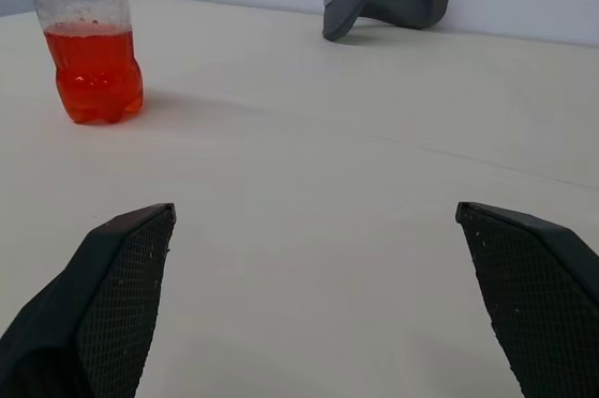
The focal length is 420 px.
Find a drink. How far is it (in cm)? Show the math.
Position in the image: (98, 69)
Endpoints: (86, 22), (107, 122)
Size in the image = √((107 − 86)² + (122 − 22)²) = 102 px
Physical size ≈ 7.1 cm
Distance from the camera = focal length × physical size / size in the image = 420 × 7.1 / 102 = 29.2 cm
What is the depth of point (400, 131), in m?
0.310
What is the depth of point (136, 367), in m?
0.076
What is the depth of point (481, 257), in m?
0.093
